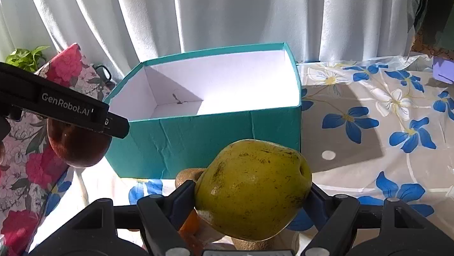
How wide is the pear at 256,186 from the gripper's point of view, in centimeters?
Somewhere near 4.9 centimeters.

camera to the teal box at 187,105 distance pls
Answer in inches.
Its depth is about 18.7 inches.

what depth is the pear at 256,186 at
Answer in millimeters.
Its depth is about 103 millimeters.

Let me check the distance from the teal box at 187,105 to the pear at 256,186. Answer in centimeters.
Approximately 39.9 centimeters.

